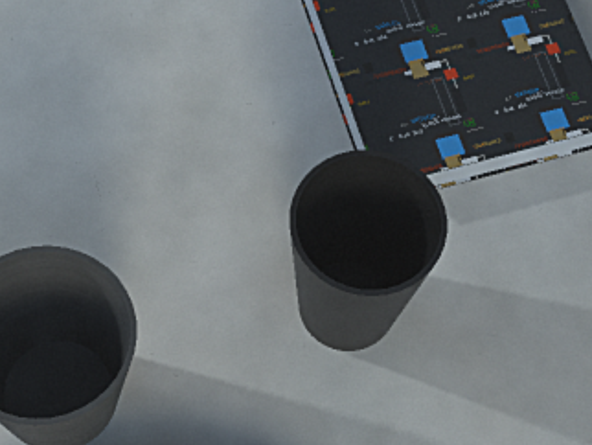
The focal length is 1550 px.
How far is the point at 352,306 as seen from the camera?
0.731 meters

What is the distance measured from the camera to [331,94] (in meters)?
0.879

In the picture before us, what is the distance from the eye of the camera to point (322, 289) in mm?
726

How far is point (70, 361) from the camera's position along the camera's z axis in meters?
0.804

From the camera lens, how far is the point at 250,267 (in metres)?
0.835

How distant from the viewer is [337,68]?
2.812 feet

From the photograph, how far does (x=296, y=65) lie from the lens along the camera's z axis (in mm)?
886
